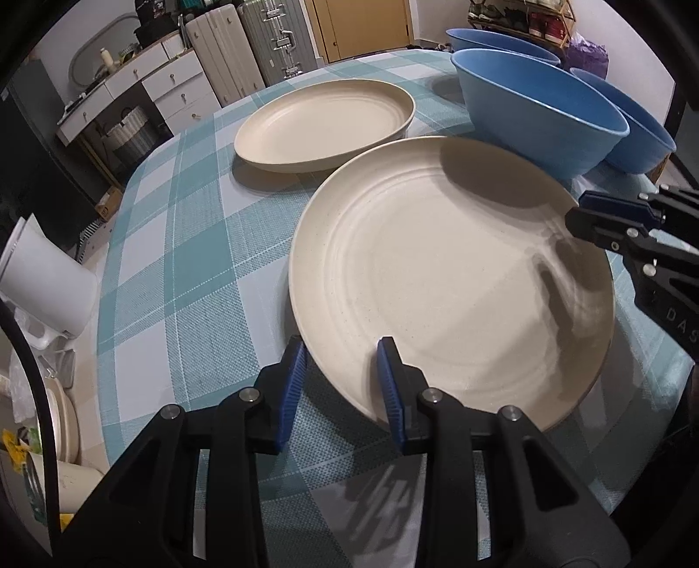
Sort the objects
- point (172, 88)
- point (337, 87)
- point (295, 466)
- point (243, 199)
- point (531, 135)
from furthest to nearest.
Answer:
point (172, 88) → point (337, 87) → point (243, 199) → point (531, 135) → point (295, 466)

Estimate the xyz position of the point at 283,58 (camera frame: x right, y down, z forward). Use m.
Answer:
(-0.394, -1.448, 1.350)

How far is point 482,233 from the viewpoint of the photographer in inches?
6.89

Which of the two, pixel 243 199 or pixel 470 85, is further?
pixel 243 199

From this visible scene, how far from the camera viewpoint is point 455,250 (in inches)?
6.78

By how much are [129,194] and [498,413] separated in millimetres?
557

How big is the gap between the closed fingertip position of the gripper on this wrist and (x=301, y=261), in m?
0.054

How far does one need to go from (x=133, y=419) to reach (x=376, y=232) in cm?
26.0

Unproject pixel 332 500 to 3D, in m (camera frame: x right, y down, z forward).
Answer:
(-0.005, 0.132, 0.111)

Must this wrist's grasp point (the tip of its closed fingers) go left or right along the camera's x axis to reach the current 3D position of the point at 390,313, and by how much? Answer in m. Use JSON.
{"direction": "right", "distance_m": 0.030}

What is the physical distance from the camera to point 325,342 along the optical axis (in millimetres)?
134

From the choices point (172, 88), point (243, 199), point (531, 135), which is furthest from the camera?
point (172, 88)

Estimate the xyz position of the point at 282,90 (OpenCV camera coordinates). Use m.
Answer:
(-0.117, -0.360, 0.432)

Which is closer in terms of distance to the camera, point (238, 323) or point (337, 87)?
point (238, 323)

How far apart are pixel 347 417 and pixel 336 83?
411 mm

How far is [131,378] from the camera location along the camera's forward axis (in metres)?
0.172

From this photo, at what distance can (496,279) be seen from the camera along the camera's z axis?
15.7 centimetres

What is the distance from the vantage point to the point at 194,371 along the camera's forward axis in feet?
0.555

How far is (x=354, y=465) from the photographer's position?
12.2 centimetres

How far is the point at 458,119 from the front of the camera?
0.935ft

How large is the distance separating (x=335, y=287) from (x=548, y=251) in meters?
0.158

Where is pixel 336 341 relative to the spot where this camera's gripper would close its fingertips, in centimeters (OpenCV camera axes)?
(-0.2, 0.2, 0.8)

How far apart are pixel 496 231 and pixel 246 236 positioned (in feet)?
0.689

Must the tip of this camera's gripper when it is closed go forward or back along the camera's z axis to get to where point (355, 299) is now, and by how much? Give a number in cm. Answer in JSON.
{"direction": "forward", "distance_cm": 3.1}

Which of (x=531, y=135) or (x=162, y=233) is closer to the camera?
(x=531, y=135)

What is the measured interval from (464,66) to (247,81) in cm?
182.2

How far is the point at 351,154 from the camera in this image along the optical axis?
214 mm
